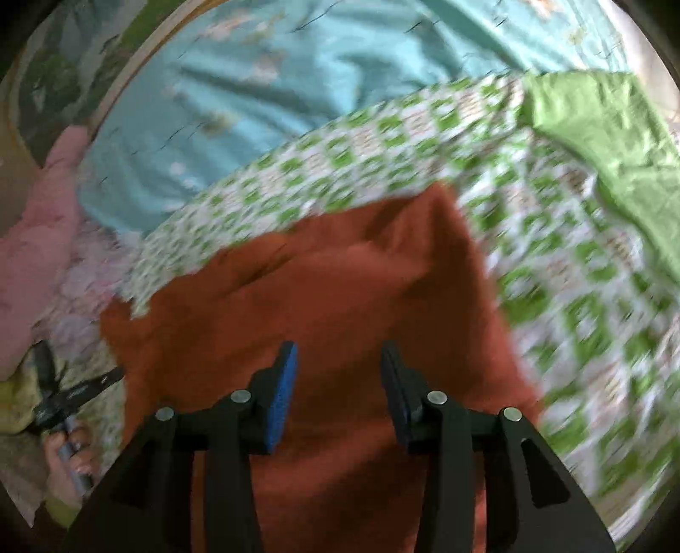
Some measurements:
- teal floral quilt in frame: yep
